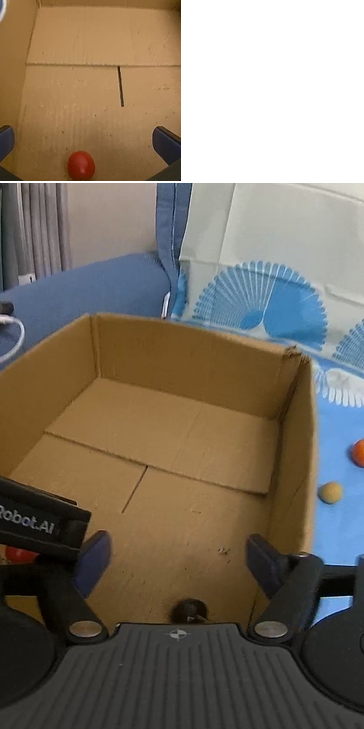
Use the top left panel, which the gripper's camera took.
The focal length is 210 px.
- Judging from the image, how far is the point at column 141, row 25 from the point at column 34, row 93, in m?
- Roughly 0.211 m in a straight line.
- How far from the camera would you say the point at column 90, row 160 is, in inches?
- It's roughly 8.5 in from the lens.
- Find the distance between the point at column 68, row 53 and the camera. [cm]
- The point at column 68, row 53 sits about 31.4 cm away.
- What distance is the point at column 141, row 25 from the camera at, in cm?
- 34.4 cm, roughly.
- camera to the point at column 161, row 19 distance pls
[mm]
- About 352 mm from the camera.
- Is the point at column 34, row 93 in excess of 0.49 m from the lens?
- no
